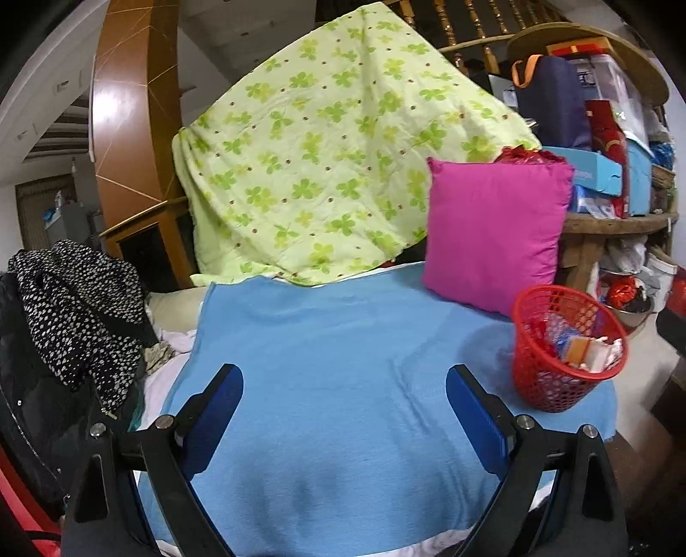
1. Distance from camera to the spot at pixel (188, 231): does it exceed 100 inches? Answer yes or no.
No
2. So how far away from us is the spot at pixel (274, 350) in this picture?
It's about 24 inches away.
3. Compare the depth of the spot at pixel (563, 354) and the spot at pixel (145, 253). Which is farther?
It's the spot at pixel (145, 253).
